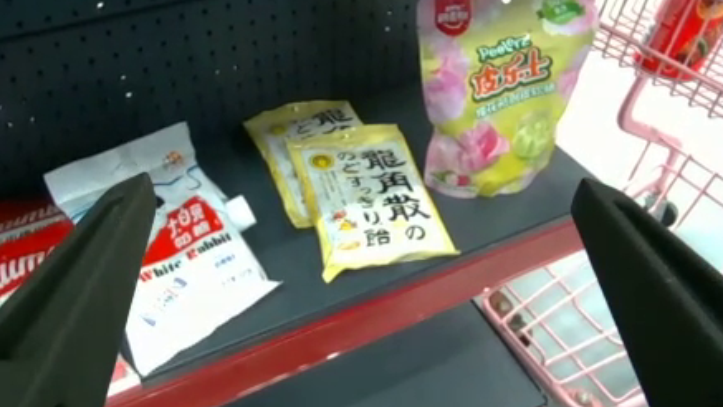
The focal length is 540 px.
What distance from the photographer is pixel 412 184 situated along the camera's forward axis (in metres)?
0.565

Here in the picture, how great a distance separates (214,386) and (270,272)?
0.368 feet

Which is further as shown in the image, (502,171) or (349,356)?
(349,356)

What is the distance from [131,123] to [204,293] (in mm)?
240

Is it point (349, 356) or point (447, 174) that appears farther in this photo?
point (349, 356)

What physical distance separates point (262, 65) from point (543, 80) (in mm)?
302

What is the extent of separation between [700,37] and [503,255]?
0.282 m

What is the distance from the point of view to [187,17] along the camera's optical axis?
1.785 feet

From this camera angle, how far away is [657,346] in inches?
3.85

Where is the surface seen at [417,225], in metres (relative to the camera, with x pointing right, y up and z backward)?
(0.053, -0.023, -0.530)

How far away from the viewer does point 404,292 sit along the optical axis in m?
0.509

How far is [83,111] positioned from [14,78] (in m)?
0.070

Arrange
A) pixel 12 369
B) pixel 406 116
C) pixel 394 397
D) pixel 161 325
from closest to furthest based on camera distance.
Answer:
pixel 12 369 < pixel 161 325 < pixel 406 116 < pixel 394 397

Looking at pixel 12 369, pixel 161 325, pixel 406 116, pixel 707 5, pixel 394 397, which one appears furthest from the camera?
pixel 394 397

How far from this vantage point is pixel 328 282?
1.628 ft

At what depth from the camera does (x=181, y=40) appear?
556 mm

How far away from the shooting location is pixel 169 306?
446mm

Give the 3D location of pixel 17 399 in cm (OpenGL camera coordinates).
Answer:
(-4.6, -2.6, -6.8)

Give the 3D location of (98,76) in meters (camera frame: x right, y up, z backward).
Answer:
(-0.267, 0.128, -0.536)

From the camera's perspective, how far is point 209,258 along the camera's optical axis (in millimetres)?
470

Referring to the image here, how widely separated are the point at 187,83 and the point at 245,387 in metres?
0.331

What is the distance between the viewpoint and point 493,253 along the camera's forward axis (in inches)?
21.38

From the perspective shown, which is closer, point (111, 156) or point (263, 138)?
point (111, 156)
